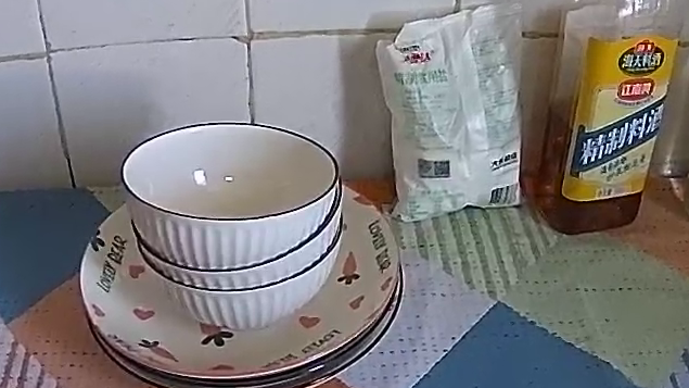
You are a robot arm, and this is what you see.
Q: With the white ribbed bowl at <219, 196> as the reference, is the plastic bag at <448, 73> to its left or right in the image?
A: right
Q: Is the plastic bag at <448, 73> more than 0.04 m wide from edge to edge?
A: yes
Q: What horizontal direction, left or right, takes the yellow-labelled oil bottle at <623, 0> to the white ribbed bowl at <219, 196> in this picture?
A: left
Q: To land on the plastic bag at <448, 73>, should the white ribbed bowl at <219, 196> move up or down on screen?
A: up
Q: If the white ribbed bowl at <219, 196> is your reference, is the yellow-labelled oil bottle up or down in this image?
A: up
